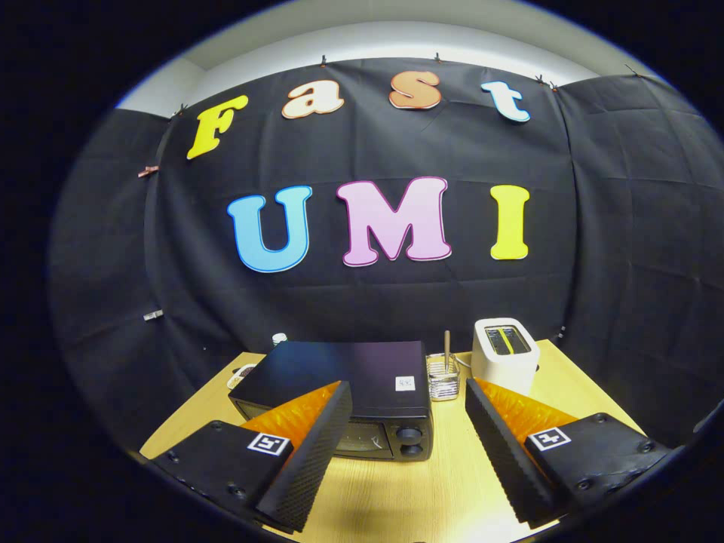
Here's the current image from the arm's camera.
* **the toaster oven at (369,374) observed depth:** 383 mm
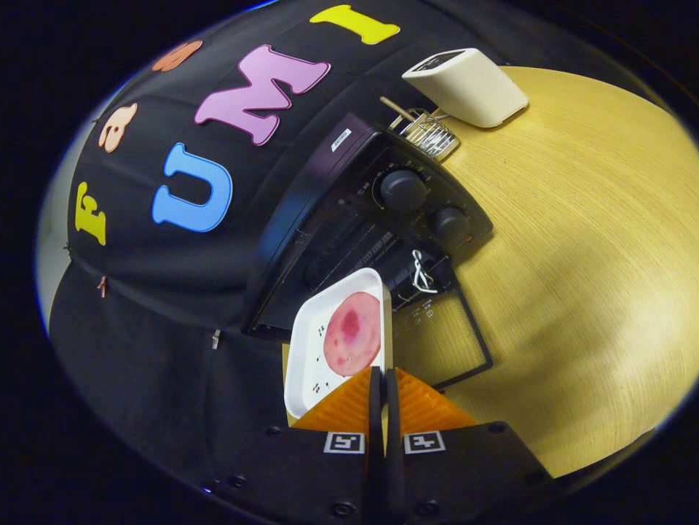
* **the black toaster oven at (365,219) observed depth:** 206 mm
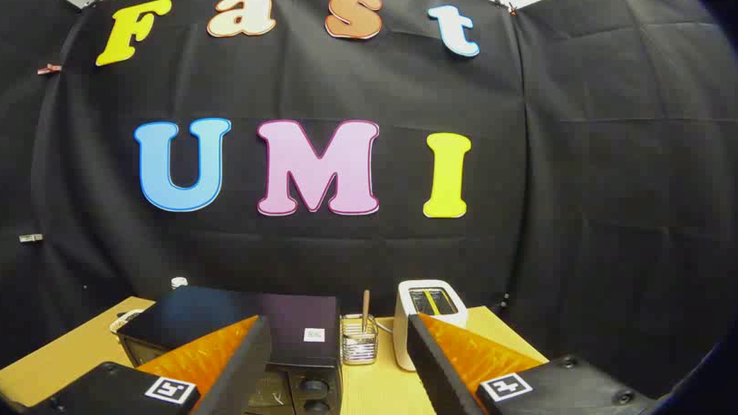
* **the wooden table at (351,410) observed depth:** 402 mm
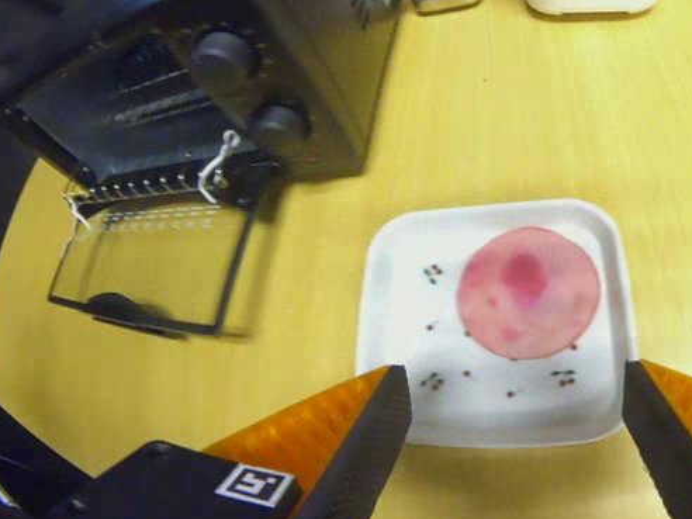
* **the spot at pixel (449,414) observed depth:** 247 mm
